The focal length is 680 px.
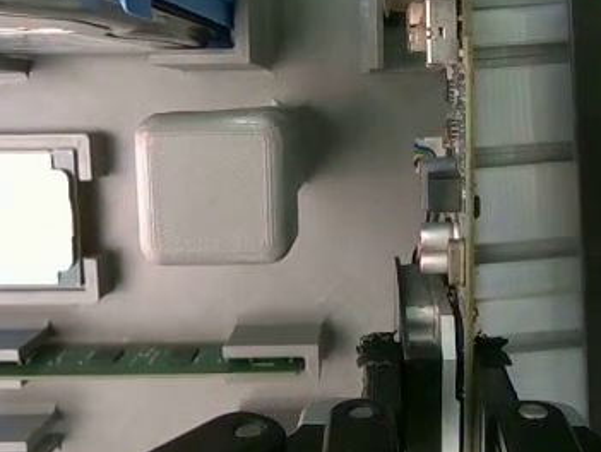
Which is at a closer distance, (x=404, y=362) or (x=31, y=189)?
(x=404, y=362)

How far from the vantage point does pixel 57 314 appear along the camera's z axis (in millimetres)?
289

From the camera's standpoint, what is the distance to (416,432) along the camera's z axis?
14.1cm

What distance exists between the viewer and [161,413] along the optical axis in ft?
0.963

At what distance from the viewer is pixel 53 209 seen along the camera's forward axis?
0.266 m

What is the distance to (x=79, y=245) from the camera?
0.889 ft

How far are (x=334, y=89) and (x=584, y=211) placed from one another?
10.8 centimetres

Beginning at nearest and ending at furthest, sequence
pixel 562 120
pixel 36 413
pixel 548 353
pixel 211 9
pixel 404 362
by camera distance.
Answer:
pixel 404 362 < pixel 211 9 < pixel 562 120 < pixel 548 353 < pixel 36 413

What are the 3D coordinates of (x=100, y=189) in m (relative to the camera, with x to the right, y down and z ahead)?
(-0.078, -0.015, 0.278)

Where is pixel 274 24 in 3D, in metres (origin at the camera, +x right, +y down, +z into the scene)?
(-0.010, -0.077, 0.256)

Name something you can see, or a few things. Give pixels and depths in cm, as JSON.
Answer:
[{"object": "grey tray", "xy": [338, 240], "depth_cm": 27.1}, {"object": "gpu", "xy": [452, 172], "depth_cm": 15.7}]

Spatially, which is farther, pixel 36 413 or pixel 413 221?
pixel 36 413

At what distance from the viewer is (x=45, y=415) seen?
0.972 ft

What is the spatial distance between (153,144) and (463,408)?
0.266 ft

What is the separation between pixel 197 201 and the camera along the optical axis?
0.130 meters

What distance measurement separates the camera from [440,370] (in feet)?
0.455

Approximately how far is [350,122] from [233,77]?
0.158ft

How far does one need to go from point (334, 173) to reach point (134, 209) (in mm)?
80
